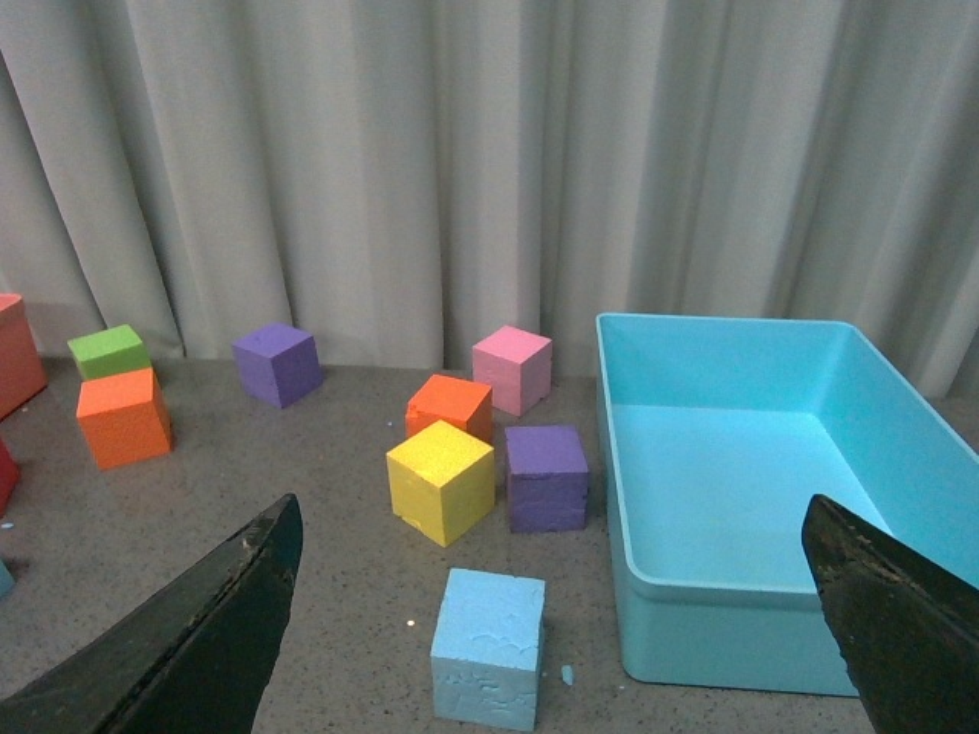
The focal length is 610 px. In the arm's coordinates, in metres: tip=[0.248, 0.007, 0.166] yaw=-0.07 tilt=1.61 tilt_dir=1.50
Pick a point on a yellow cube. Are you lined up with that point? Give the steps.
Yellow cube: at (439, 473)
Where the gripper would land if lowered vertically: below the image
Offset right in the image ≈ -0.051 m
Offset up in the image ≈ 0.283 m
Image right, in the arm's axes = (cos(yaw), sin(yaw)) = (cos(-0.07), sin(-0.07)) = (0.998, -0.070)
Image up, in the arm's axes = (-sin(yaw), cos(yaw)) = (0.070, 0.998)
Move = offset right × image right + offset up × image up = -0.051 × (0.998, -0.070) + 0.283 × (0.070, 0.998) = (-0.031, 0.286) m
Goal = tip + move = (0.248, 0.007) + (-0.031, 0.286) = (0.217, 0.293) m
Length of the move = √((-0.031)² + 0.286²) = 0.288 m
Lined up (within 0.02 m)? 0.288 ≥ 0.02, so no
